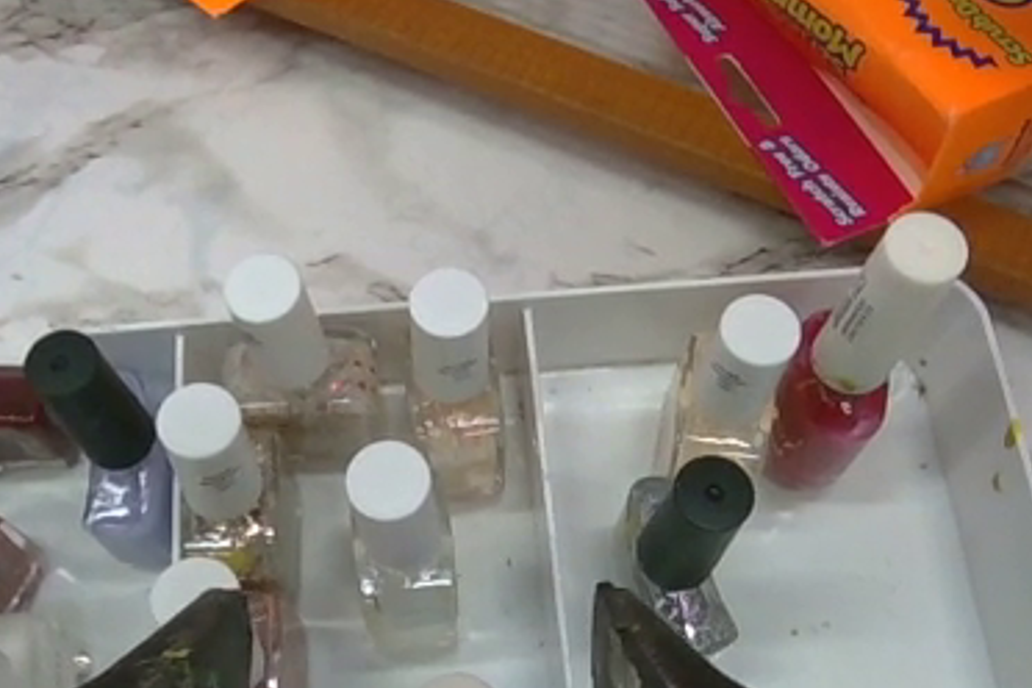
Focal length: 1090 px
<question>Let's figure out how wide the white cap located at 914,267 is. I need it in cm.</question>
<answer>Somewhere near 1.5 centimeters.</answer>
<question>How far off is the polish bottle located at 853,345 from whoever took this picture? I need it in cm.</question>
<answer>21.3 centimeters or so.</answer>
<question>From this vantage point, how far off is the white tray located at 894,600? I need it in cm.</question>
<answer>Roughly 25.5 centimeters from the viewpoint.</answer>
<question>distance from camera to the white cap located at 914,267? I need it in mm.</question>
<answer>189 millimeters from the camera.</answer>
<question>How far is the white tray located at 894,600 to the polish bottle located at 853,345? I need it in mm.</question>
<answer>Close to 74 millimeters.</answer>
